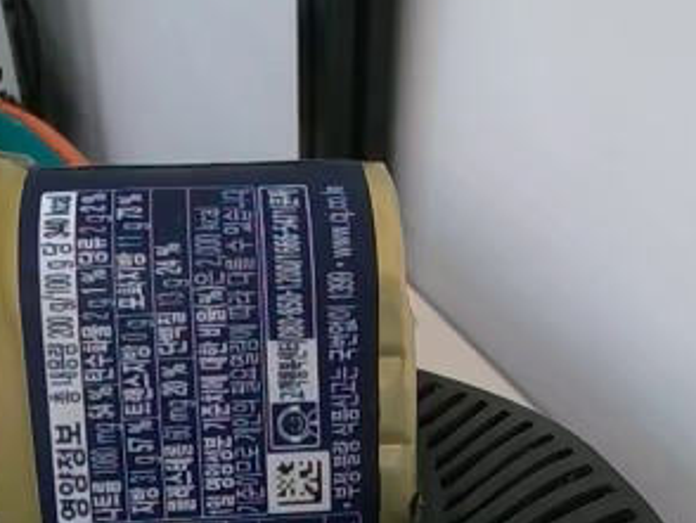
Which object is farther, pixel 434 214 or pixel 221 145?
pixel 221 145

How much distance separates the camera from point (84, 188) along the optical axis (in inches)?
3.56

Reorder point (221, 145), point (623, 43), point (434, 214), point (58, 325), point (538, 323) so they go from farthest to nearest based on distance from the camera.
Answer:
point (221, 145) > point (434, 214) > point (538, 323) > point (623, 43) > point (58, 325)

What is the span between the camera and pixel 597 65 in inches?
14.99

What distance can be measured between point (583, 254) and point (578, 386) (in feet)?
0.201

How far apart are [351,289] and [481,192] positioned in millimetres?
387

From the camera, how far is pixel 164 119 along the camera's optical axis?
0.871 meters

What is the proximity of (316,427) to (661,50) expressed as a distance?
11.71 inches

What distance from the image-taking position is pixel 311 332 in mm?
90

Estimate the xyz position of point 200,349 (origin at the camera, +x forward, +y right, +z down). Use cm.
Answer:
(8.8, -1.4, 0.8)

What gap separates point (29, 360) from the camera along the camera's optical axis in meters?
0.086

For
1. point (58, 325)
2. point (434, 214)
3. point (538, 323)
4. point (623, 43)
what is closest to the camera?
point (58, 325)

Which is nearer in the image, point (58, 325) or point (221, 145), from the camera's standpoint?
point (58, 325)

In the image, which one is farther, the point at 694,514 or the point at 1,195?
the point at 694,514

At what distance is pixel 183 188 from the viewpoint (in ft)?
0.298

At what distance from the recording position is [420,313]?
1.525 ft

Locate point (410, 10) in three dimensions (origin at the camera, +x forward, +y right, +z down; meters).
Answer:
(0.497, 0.031, -0.127)

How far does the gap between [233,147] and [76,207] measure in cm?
63.3

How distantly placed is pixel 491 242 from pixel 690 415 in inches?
5.52

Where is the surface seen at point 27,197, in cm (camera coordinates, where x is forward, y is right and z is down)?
(8.9, -3.1, -0.6)

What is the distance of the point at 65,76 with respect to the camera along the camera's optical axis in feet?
4.184

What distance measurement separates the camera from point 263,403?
0.089 m

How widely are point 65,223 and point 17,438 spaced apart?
0.021m
